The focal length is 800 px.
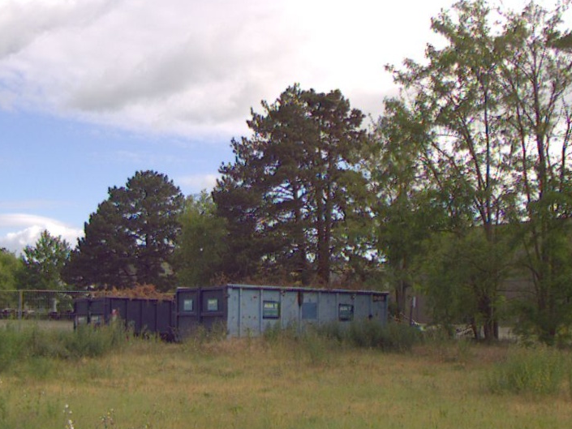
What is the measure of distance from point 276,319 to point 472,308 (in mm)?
5271

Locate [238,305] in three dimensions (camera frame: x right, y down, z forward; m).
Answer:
(-1.33, 2.41, 22.00)

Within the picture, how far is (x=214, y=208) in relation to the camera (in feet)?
214

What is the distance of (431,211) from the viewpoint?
70.2 feet

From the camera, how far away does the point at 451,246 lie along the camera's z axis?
23.0 metres

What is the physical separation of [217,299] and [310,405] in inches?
446

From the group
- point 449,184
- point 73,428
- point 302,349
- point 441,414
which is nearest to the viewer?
point 73,428

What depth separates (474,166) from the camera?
25290 mm

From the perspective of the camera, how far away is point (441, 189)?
21640mm

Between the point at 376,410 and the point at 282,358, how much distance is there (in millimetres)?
6783

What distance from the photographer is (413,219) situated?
22867mm

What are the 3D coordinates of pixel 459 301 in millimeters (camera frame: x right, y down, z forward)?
(5037, 2496, 24456)

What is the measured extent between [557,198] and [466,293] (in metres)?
4.30

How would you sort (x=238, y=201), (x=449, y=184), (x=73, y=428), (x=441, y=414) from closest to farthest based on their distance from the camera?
1. (x=73, y=428)
2. (x=441, y=414)
3. (x=449, y=184)
4. (x=238, y=201)

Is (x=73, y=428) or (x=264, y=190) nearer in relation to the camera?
(x=73, y=428)

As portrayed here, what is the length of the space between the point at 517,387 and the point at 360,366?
410cm

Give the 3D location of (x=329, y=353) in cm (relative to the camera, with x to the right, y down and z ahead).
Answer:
(94, 303, 1825)

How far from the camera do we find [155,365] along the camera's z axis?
15.8 meters

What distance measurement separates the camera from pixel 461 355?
19153mm

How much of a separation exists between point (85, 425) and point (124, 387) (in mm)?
4358

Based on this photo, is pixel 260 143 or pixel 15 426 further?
pixel 260 143

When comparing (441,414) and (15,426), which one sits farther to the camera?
(441,414)

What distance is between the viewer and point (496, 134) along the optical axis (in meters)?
27.2
